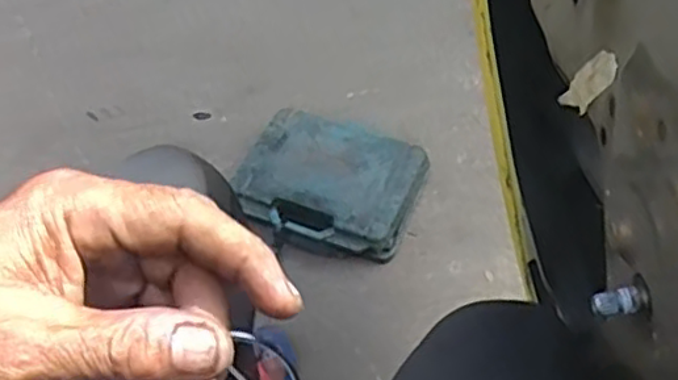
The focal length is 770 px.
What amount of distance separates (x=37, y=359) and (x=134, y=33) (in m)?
1.174

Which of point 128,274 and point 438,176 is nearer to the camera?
point 128,274

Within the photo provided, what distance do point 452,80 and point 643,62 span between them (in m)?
0.847

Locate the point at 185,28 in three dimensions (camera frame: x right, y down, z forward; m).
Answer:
(-0.267, -0.282, 1.354)

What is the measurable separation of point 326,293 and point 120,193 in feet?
2.677

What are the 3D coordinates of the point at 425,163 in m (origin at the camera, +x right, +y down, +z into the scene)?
(0.119, -0.036, 1.072)

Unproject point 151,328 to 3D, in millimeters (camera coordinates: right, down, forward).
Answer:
(-58, 43, 240)

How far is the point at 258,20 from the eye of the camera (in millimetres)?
1384

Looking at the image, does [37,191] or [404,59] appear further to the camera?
[404,59]

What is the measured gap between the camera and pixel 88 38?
134.0 cm

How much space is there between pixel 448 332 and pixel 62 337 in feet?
1.073

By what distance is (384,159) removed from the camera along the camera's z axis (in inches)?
42.17

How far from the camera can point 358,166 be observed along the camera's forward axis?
41.78 inches

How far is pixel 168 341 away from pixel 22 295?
4.7cm

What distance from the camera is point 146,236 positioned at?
0.820 feet

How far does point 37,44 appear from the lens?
1317 mm

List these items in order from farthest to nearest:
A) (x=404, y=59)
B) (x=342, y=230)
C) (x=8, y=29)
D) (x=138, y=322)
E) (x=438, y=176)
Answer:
(x=8, y=29) > (x=404, y=59) > (x=438, y=176) > (x=342, y=230) > (x=138, y=322)

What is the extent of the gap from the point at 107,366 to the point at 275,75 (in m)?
1.125

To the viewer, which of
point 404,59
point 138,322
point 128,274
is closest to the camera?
point 138,322

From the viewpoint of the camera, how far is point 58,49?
1.343 metres

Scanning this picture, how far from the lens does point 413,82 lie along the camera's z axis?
1.225m

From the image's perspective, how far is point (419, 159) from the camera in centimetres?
107.1

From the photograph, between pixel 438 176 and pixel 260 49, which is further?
pixel 260 49
